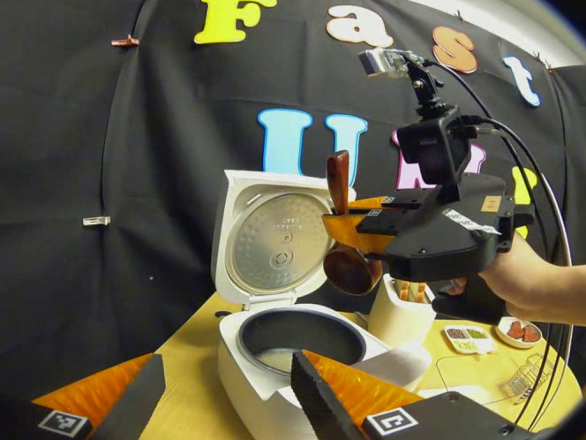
Prompt: If I'm looking through this camera, how far away is the white rice cooker located at column 264, row 400?
Options: 25.8 cm | 16.7 cm
Response: 25.8 cm

Prompt: If I'm looking through this camera, how far away is the white chopstick holder located at column 394, row 316?
Options: 15.0 cm | 54.2 cm | 28.5 cm | 7.9 cm
Response: 54.2 cm

Prompt: is the spot at pixel column 347, row 375 further away than 20 cm from cam
Options: Yes | No
Response: No

Prompt: Looking at this photo, would you say the spot at pixel column 270, row 238 is nearer to the camera than the spot at pixel column 369, row 135?
Options: No | Yes
Response: Yes

Prompt: Not the pixel distance, the real one: how far is the white rice cooker located at column 264, row 400 from the white chopstick holder located at column 394, row 316?
Options: 37.5 cm | 68.2 cm
Response: 37.5 cm

